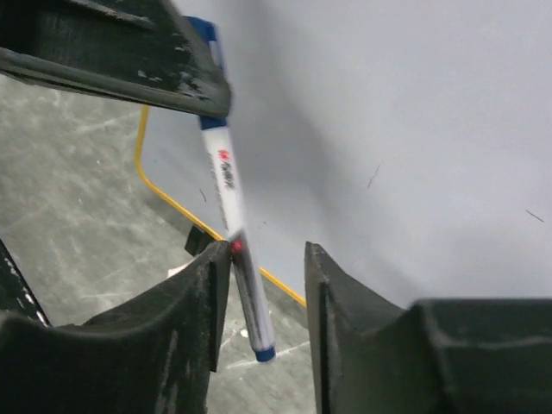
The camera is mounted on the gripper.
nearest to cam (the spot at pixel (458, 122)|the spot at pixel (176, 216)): The spot at pixel (458, 122).
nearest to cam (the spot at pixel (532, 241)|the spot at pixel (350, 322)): The spot at pixel (350, 322).
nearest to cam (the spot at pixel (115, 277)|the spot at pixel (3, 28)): The spot at pixel (3, 28).
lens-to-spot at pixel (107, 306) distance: 34.9 cm.
